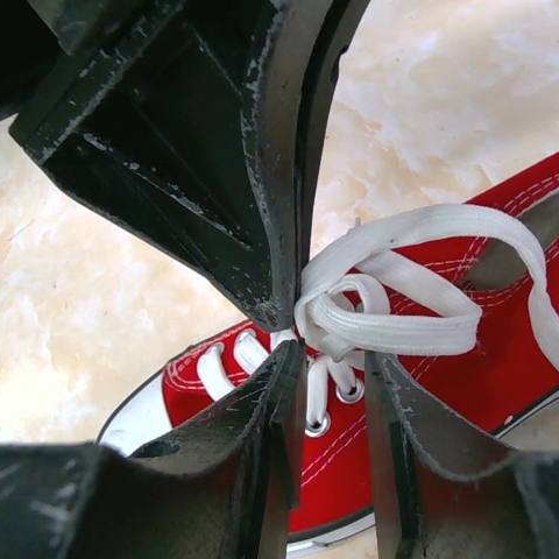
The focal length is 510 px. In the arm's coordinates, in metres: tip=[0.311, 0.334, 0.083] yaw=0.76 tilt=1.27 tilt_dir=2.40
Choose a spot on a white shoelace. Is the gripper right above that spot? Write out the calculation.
White shoelace: at (340, 328)
Going straight down, the gripper lands at: (332, 352)
Offset right in the image: about 0.006 m
Offset up in the image: about 0.003 m
Image right, in the arm's axes = (cos(yaw), sin(yaw)) = (cos(0.76), sin(0.76)) = (0.725, 0.689)
Image up, in the arm's axes = (-sin(yaw), cos(yaw)) = (-0.689, 0.725)
Move = offset right * image right + offset up * image up = 0.006 * (0.725, 0.689) + 0.003 * (-0.689, 0.725) = (0.002, 0.006) m
New position = tip + move = (0.311, 0.334) + (0.002, 0.006) = (0.313, 0.340) m
Length of the move = sqrt(0.002^2 + 0.006^2) = 0.006 m
Lined up (within 0.02 m)? 0.006 < 0.02, so yes
